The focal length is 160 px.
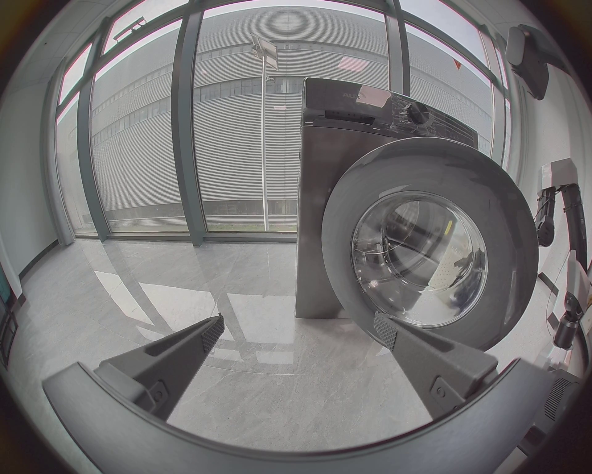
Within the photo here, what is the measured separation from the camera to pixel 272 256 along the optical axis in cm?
110.7

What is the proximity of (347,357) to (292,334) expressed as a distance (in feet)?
0.793

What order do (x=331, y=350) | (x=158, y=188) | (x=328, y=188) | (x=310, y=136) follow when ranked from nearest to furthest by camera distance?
1. (x=310, y=136)
2. (x=328, y=188)
3. (x=331, y=350)
4. (x=158, y=188)

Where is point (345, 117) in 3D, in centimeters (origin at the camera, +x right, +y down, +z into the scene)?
(11.5, -27.5, 30.9)

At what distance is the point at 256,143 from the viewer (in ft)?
3.234

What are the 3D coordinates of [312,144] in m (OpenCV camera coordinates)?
(0.040, -0.218, 0.345)

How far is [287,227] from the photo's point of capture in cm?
128.4

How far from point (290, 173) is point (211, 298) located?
93.6cm

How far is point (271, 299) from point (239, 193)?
806 millimetres

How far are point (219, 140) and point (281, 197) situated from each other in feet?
2.006

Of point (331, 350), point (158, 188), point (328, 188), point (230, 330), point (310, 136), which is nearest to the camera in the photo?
point (310, 136)

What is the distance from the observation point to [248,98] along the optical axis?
837 millimetres

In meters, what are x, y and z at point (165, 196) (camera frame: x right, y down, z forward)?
(-1.101, -0.341, 1.104)

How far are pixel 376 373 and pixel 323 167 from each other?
2.356 ft

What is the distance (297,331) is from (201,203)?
115.8cm

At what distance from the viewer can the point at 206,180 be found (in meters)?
1.090

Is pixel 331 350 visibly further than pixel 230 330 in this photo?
No

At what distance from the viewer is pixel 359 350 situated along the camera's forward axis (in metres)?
0.533

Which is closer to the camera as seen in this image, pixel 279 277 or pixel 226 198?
pixel 279 277

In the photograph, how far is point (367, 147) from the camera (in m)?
0.340

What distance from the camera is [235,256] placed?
109.6cm

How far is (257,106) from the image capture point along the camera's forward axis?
33.96 inches

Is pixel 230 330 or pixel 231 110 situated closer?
pixel 230 330
